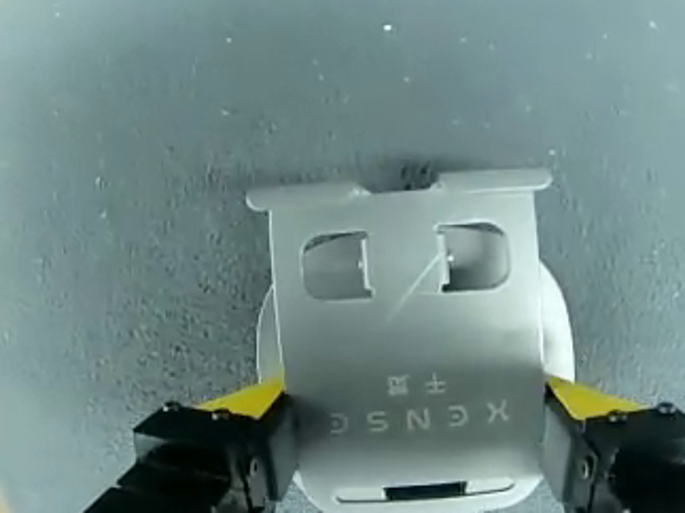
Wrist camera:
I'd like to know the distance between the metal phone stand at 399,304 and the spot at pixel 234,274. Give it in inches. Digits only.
2.0
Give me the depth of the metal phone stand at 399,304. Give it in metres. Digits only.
0.100
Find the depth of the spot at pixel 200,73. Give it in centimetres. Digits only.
12.4
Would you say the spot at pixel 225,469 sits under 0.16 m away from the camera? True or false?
True
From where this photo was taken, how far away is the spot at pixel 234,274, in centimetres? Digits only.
12.4
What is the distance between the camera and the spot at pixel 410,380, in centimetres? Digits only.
9.8
